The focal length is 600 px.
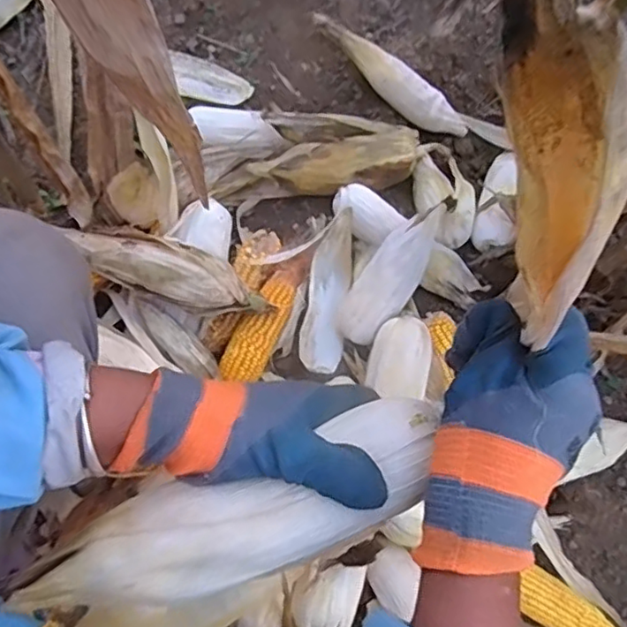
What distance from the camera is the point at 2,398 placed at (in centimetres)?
29.0

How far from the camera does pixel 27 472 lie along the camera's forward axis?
296 millimetres

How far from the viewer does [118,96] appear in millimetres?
764

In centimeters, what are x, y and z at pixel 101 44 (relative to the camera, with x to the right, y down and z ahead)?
(-14.6, -18.4, 41.1)

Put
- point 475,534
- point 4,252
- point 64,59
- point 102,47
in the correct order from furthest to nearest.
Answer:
point 64,59
point 102,47
point 4,252
point 475,534

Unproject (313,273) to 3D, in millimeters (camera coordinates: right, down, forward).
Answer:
(-1, -51, 758)

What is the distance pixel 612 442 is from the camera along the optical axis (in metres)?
0.700

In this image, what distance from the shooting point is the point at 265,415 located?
319 millimetres

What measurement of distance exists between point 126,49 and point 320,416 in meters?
0.285

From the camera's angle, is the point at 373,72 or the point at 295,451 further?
the point at 373,72

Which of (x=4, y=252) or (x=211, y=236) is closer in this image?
(x=4, y=252)

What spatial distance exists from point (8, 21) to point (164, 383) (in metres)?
0.829

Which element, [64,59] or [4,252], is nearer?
[4,252]

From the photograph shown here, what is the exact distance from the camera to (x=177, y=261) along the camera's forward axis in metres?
0.696

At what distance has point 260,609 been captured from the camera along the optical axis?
61.9 cm

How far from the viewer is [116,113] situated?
2.545ft

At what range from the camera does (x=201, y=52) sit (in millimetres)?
890

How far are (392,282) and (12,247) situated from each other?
1.483 feet

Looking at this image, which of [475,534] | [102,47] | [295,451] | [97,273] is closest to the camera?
[475,534]

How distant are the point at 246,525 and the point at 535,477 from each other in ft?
0.489

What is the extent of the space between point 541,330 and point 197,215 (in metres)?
0.573

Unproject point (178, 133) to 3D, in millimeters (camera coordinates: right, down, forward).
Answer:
(-104, -139, 465)

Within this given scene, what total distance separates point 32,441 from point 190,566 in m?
0.104
